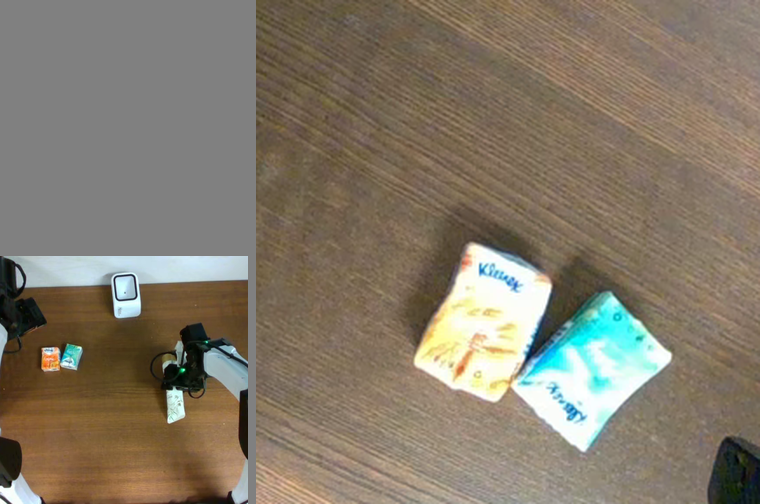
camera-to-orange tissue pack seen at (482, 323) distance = 30.8 centimetres.
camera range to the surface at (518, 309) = 31.4 centimetres.
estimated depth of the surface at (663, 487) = 35.3 centimetres.
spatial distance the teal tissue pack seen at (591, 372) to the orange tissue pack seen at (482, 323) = 6.5 centimetres.
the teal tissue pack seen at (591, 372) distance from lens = 31.4 centimetres.
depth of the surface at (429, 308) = 32.7 centimetres.
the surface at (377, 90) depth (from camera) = 32.7 centimetres.
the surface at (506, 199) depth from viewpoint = 33.9 centimetres.
